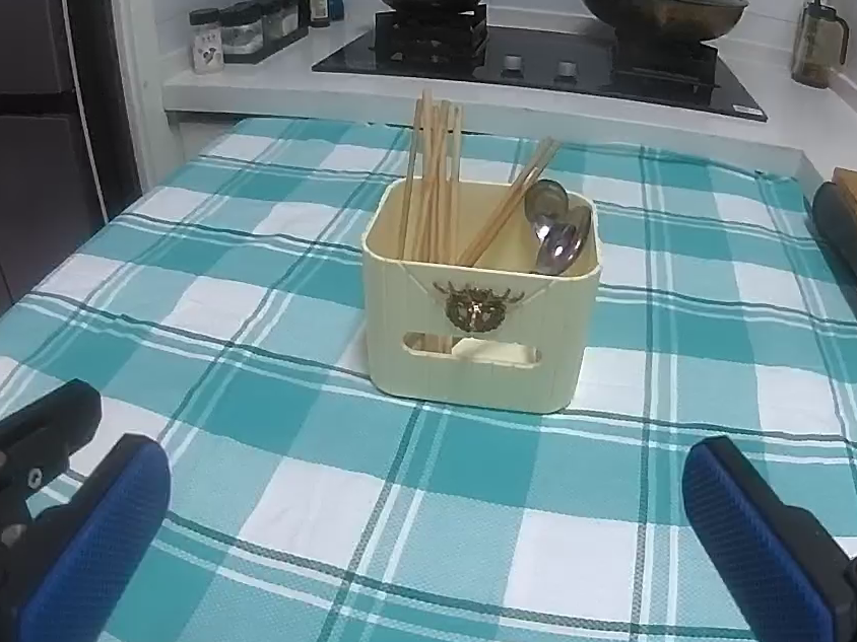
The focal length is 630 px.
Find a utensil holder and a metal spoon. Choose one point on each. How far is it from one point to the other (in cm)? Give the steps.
Utensil holder: at (515, 355), depth ≈ 43.6 cm
Metal spoon: at (561, 250), depth ≈ 45.6 cm
Gap across the image ≈ 8.4 cm
Depth gap = 45.6 − 43.6 = 2.0 cm
Distance = √(gap across the image² + depth gap²) = √(8.4² + 2.0²) = 8.6 cm
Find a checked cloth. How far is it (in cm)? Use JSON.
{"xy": [396, 634], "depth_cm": 29.8}
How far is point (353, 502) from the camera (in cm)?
37.8
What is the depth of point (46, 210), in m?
1.122
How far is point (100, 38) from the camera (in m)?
0.866
